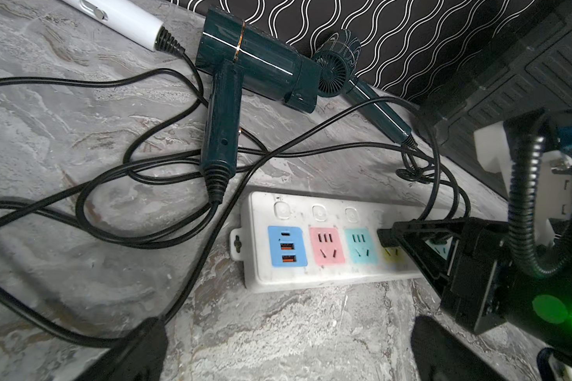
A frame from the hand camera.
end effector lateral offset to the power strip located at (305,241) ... Right 13 mm
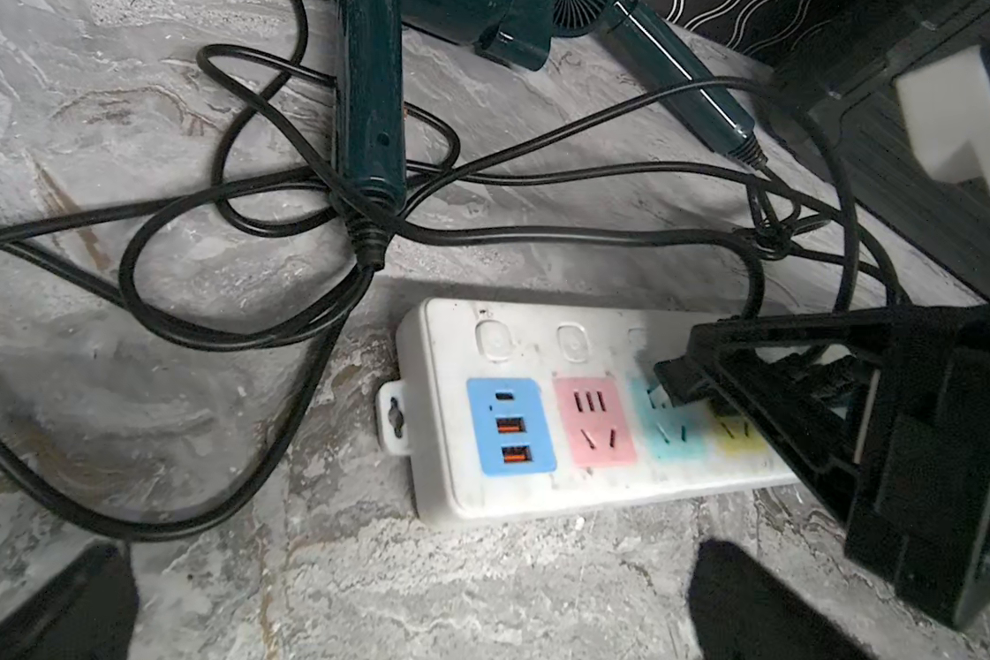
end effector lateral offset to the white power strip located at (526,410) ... Right 43 mm
